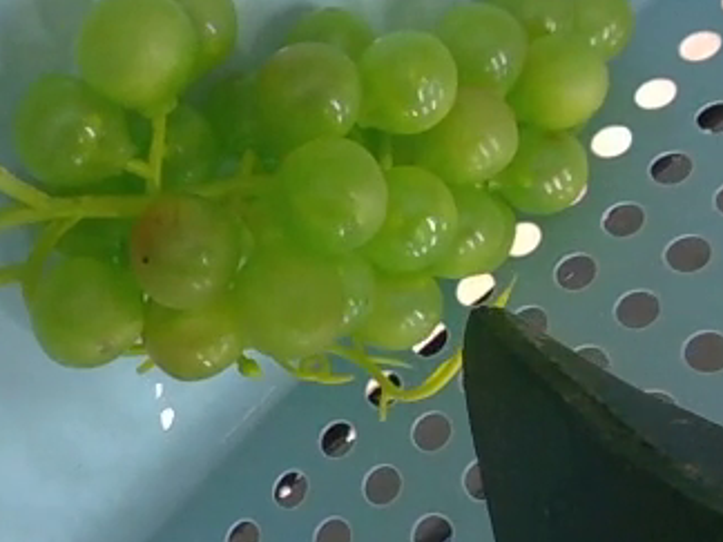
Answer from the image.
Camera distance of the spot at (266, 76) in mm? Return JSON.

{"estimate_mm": 159}

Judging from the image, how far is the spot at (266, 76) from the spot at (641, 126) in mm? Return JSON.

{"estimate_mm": 97}

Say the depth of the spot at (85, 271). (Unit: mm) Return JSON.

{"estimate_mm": 151}

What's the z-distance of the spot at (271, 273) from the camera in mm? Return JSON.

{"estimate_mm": 153}

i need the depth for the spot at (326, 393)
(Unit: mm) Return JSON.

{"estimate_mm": 221}

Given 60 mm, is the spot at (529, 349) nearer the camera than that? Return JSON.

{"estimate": false}

